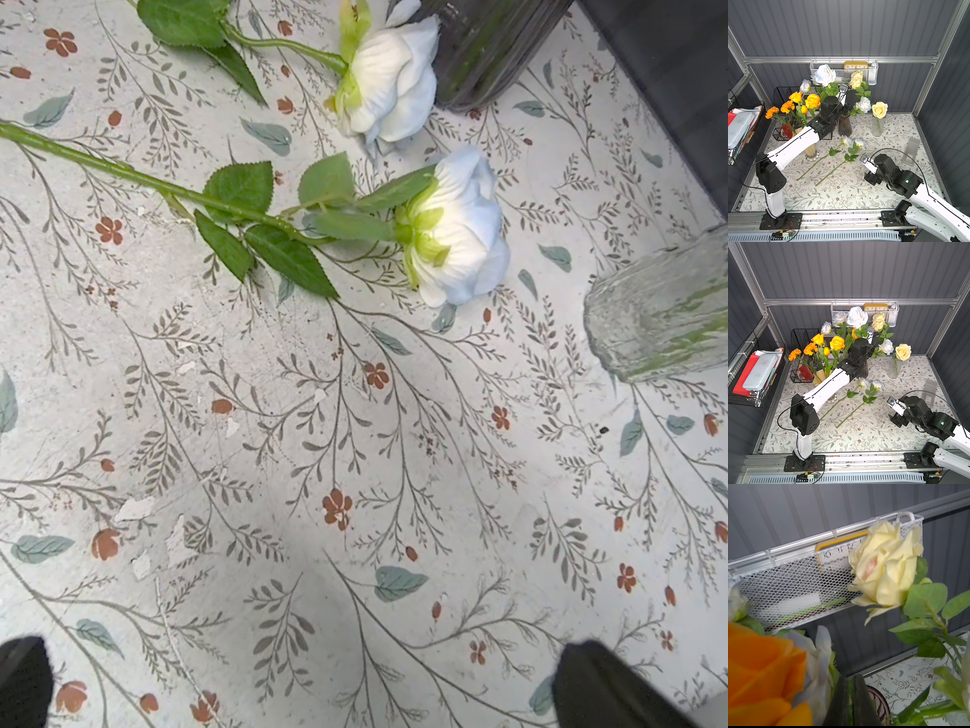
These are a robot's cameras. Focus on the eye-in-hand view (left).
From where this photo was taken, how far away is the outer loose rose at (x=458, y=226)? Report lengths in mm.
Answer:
It's roughly 300 millimetres from the lens.
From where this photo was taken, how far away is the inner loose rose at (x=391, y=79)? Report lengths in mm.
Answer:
It's roughly 300 millimetres from the lens.
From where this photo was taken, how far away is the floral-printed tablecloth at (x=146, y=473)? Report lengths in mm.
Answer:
It's roughly 257 millimetres from the lens.
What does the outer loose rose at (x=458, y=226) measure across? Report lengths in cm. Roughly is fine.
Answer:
I'd put it at 5 centimetres.
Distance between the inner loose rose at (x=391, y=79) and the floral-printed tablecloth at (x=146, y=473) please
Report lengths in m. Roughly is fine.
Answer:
I get 0.23 metres.
